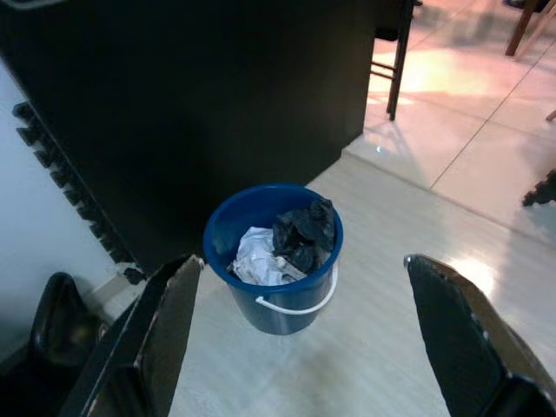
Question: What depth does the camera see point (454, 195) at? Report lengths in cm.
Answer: 114.1 centimeters

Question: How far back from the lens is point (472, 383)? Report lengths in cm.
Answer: 7.5 centimeters

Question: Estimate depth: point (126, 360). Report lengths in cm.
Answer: 6.6 centimeters

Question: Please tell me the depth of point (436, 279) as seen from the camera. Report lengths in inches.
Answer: 3.6 inches

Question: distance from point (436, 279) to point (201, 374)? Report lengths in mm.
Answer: 858 millimeters

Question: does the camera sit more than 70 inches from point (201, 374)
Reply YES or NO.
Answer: NO

